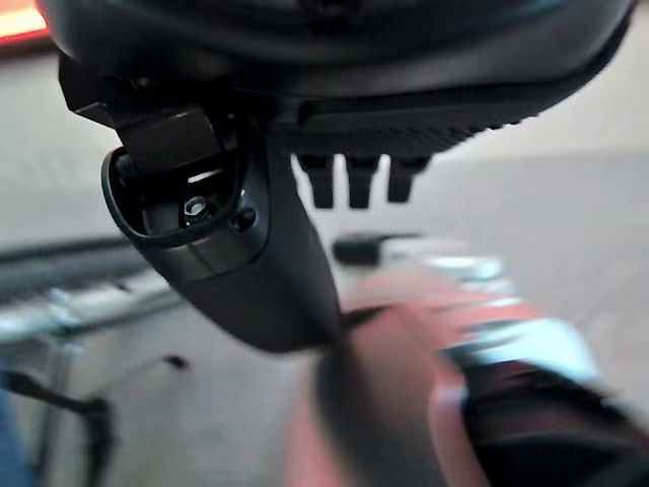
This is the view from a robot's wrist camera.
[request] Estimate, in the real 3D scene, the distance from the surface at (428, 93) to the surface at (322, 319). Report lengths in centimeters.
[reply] 8 cm.
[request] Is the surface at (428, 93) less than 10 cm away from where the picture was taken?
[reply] Yes.
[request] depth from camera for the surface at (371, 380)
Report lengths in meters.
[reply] 0.15 m.
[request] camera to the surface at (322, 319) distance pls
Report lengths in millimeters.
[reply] 110 mm.
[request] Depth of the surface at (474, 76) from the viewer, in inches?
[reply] 2 in.
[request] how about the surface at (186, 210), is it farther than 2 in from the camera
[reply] Yes.
